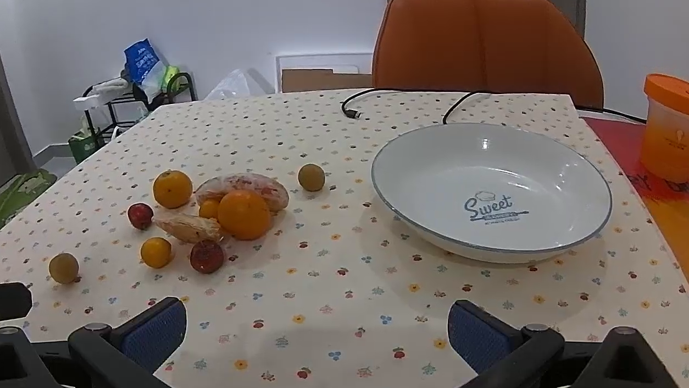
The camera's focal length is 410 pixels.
Need depth of the big orange at pixel (243, 213) from the camera. 31.8 cm
Before I do anything, I need to know how wide the big orange at pixel (243, 213) is. 4.2 cm
Please compute the straight-line distance between the small fruit at pixel (173, 189) and the small red apple at pixel (139, 213). 4.1 cm
